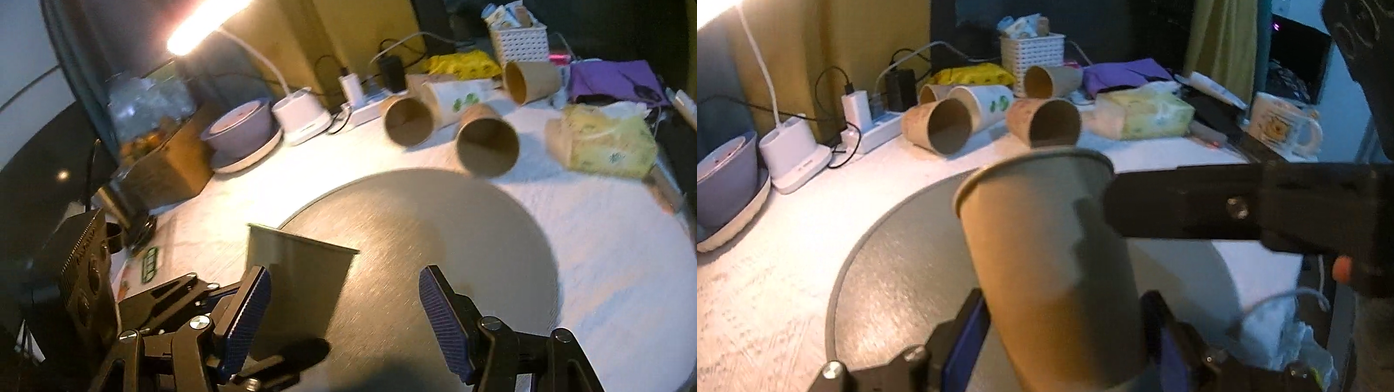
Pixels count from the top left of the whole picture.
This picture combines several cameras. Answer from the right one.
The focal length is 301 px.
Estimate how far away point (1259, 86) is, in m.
0.916
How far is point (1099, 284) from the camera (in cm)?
9.2
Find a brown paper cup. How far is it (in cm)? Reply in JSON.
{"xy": [1055, 277], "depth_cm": 9.0}
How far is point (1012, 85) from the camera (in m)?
0.521
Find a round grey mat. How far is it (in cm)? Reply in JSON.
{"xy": [894, 277], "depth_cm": 19.8}
